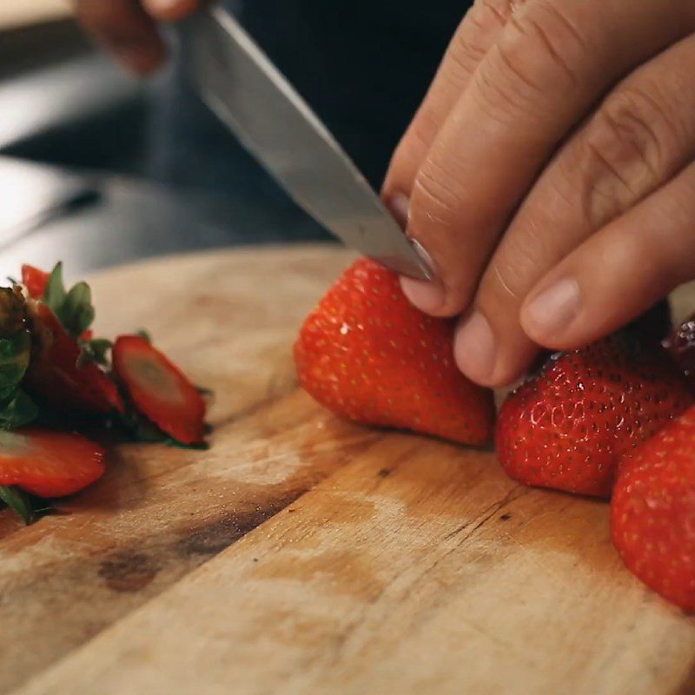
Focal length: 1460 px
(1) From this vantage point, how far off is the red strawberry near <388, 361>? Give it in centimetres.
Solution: 33.1 cm.
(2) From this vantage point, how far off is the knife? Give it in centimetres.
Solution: 34.4 cm.
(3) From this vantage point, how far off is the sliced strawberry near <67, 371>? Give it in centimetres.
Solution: 32.6 cm.
